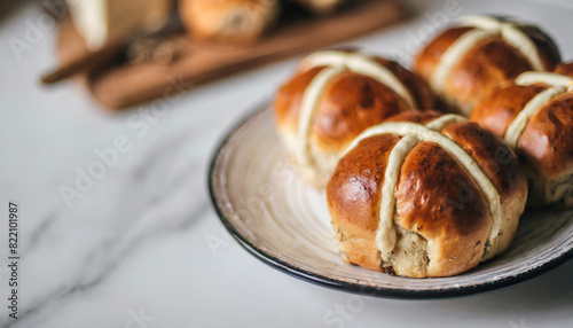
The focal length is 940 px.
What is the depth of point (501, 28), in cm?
47.2
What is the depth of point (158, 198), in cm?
50.0
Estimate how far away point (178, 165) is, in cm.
53.0
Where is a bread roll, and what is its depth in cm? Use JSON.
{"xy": [425, 196], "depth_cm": 38.3}
